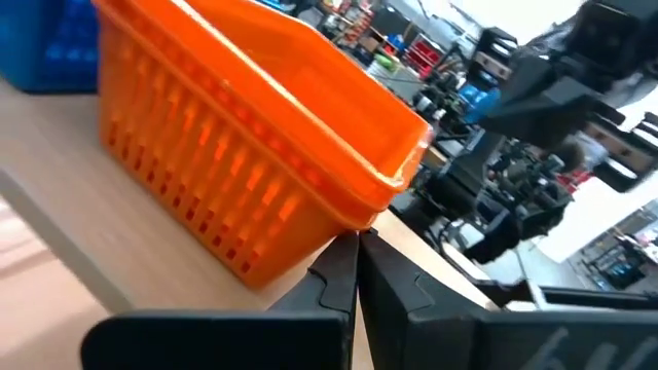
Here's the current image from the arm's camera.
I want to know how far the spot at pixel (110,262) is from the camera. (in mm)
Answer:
~107 mm.
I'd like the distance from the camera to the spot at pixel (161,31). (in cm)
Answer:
~10.0 cm.
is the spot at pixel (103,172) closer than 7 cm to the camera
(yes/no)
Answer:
No.
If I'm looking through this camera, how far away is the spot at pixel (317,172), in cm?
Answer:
~9.9 cm.
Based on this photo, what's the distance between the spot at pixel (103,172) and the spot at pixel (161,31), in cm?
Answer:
~6.4 cm.
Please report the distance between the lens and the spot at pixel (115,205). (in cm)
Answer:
~12.3 cm.
